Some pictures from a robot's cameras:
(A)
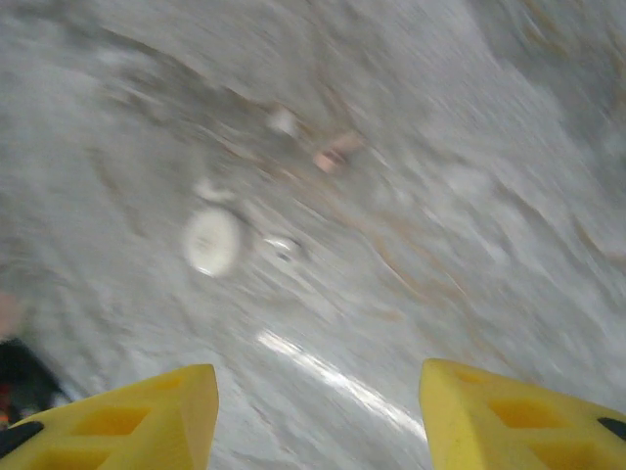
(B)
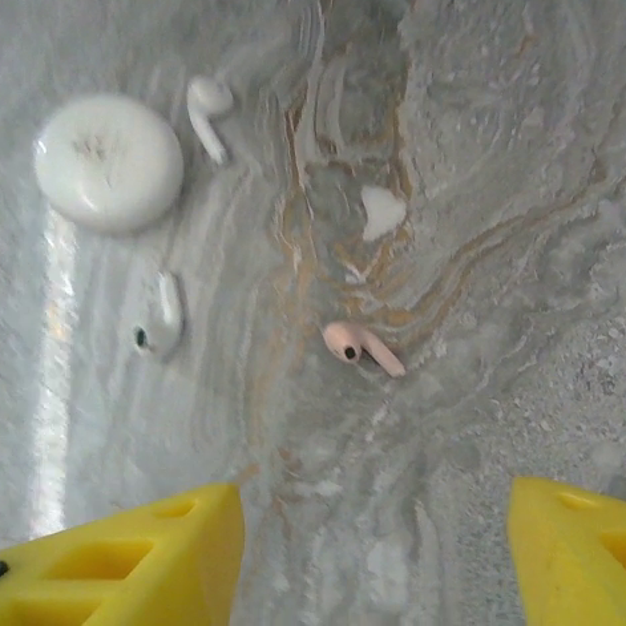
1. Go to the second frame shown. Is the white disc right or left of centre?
Left.
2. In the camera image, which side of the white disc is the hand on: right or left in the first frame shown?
Right.
